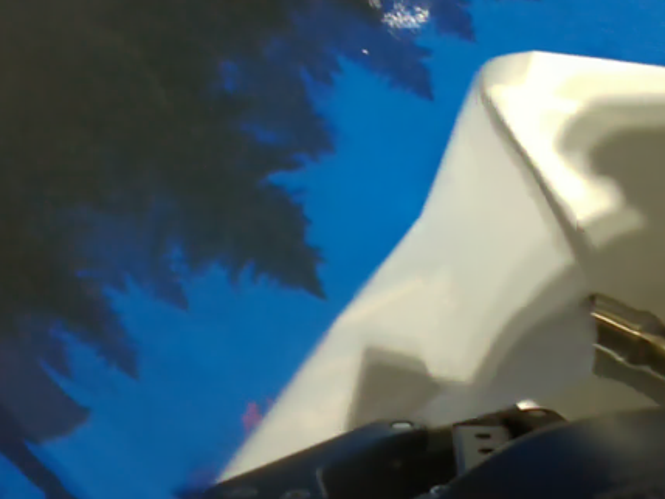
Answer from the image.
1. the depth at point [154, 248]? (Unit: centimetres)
Its depth is about 28.9 centimetres.
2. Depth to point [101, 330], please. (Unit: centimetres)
I'd say 30.2 centimetres.
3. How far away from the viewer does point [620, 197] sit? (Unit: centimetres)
The camera is 24.9 centimetres from point [620, 197].
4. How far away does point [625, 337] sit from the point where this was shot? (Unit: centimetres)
Roughly 24.5 centimetres.
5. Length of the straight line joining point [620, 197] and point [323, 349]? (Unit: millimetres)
Straight line: 129 millimetres.
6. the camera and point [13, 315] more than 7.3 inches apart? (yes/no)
yes
